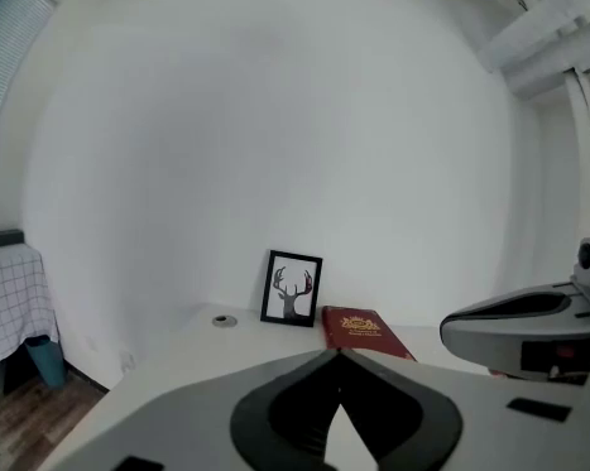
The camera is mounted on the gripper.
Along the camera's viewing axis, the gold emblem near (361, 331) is 41.1 cm out.
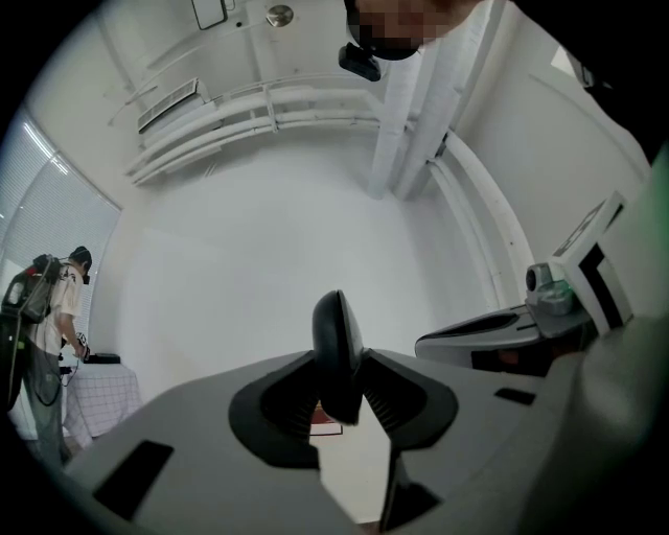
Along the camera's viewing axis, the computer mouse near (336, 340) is 8.6 cm out.
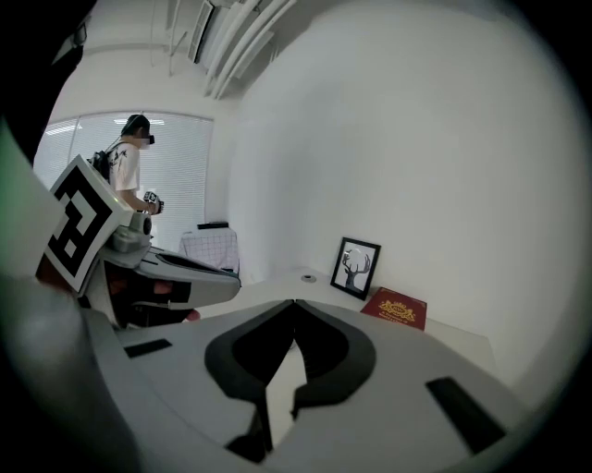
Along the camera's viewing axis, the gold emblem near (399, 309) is 31.6 cm out.
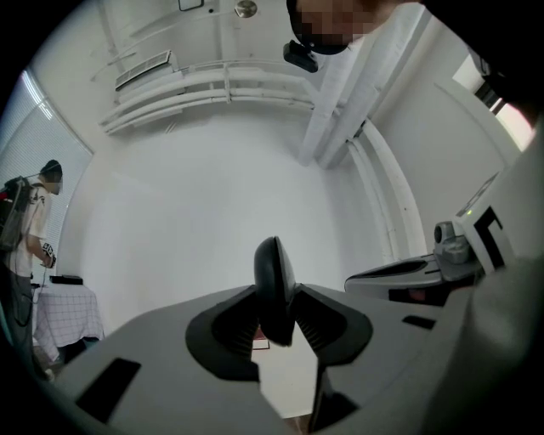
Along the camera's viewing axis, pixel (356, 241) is 90.8 cm out.
